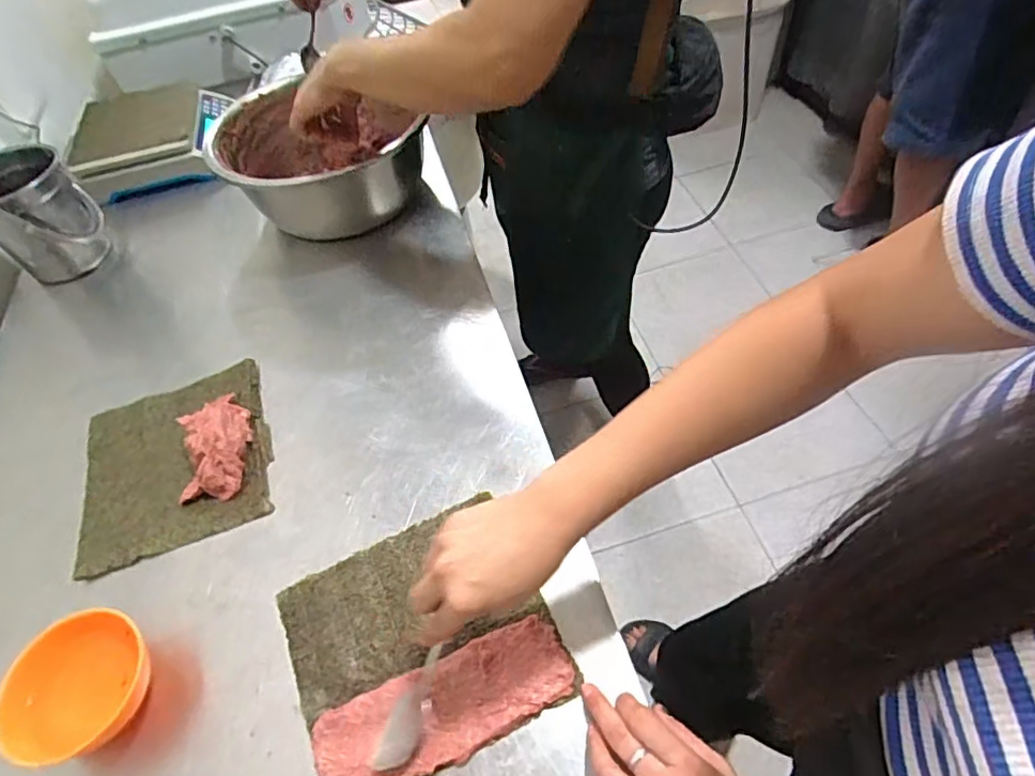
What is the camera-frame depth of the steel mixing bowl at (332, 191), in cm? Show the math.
Edge pixels: (202, 156), (422, 156)
True size across the view ≈ 30.5 cm
Size in the image = 422 - 202 = 220 px
Focal length ≈ 610 px
Depth = focal length × true size / size in the image = 610 × 30.5 / 220 = 84.6 cm
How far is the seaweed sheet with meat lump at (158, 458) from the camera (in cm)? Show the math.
Edge pixels: (253, 360), (74, 580)
True size across the view ≈ 28.2 cm
Size in the image = √((253 - 74)² + (580 - 360)²) = 284 px
Depth = focal length × true size / size in the image = 610 × 28.2 / 284 = 60.6 cm
